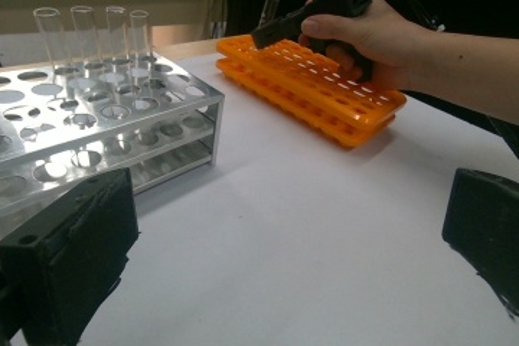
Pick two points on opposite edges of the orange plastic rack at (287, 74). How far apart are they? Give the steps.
True size ≈ 24.5 cm
Opposite edges: (218, 45), (386, 126)
Apparent size = √((386 - 218)² + (126 - 45)²) = 187 px
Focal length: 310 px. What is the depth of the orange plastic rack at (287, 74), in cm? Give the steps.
Depth = focal length × true size / apparent size = 310 × 24.5 / 187 = 40.6 cm
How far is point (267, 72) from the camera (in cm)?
39.0
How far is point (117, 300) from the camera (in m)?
0.188
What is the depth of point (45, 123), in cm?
18.8
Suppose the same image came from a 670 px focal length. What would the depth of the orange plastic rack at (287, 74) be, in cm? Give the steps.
Depth = focal length × true size / apparent size = 670 × 24.5 / 187 = 87.8 cm
